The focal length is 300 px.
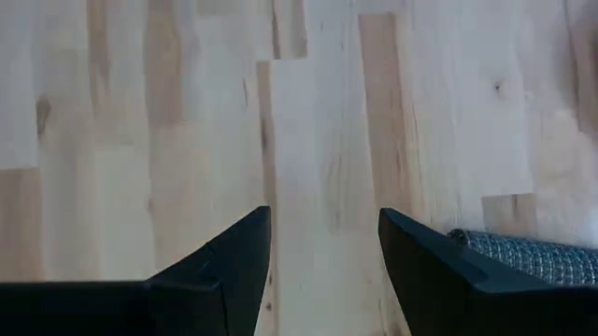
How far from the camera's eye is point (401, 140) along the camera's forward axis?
0.802 feet

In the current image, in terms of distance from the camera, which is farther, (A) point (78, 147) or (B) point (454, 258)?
(A) point (78, 147)

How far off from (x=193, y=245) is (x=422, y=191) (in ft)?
0.612

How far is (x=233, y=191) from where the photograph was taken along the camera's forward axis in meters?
0.239

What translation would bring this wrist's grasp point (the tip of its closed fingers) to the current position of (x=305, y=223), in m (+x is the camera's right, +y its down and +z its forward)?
(-0.007, 0.025, 0.130)

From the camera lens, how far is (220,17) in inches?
9.71

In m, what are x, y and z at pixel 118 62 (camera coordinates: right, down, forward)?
(-0.147, -0.086, 0.243)

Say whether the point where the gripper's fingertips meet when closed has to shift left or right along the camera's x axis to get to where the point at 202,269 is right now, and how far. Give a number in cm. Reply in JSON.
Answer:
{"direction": "left", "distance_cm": 3.0}

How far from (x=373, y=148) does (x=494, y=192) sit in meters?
0.106

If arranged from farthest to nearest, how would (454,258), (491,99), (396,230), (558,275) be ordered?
(491,99), (558,275), (396,230), (454,258)

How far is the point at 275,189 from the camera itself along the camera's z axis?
24.0 centimetres

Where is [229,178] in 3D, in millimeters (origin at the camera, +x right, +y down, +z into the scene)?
(-56, 8, 240)

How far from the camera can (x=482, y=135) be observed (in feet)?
0.809

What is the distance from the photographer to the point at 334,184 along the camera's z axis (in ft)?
0.792

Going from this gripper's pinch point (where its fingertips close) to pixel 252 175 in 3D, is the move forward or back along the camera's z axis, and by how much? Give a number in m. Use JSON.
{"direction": "forward", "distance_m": 0.131}

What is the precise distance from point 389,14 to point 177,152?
20.7 centimetres

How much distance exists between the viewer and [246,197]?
0.785 ft

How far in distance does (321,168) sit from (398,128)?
0.070 m

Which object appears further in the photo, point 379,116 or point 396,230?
point 379,116

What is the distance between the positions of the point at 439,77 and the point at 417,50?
0.029m

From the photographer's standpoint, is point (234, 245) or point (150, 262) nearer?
point (234, 245)

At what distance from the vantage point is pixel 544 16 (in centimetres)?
25.3

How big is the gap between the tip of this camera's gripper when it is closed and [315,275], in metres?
0.145

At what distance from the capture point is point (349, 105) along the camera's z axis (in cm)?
24.5

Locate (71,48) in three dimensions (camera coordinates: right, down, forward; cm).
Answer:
(-18.5, -9.8, 24.3)

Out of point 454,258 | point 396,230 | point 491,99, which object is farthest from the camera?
point 491,99
